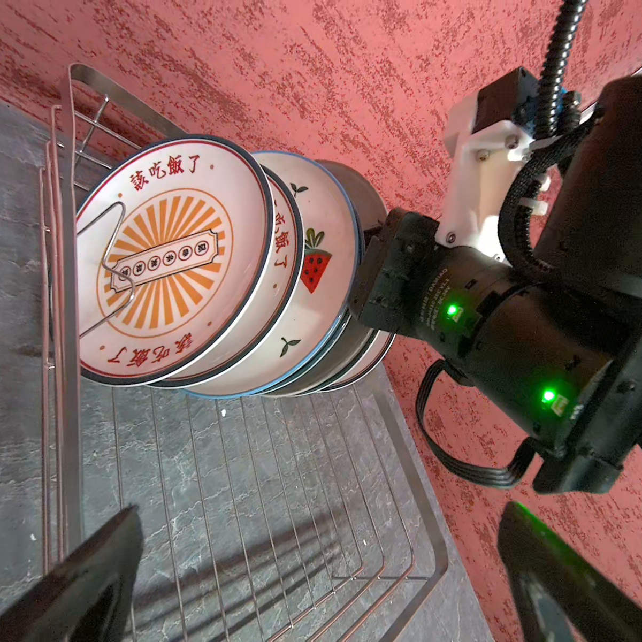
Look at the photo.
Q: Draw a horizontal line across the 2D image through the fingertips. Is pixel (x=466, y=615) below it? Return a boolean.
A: True.
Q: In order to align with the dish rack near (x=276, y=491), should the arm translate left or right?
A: Left.
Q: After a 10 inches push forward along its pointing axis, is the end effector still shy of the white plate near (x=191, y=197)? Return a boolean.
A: False
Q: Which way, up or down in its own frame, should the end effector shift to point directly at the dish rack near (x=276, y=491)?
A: Down.
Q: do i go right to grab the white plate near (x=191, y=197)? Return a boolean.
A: False
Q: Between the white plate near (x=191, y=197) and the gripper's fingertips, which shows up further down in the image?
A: The gripper's fingertips.
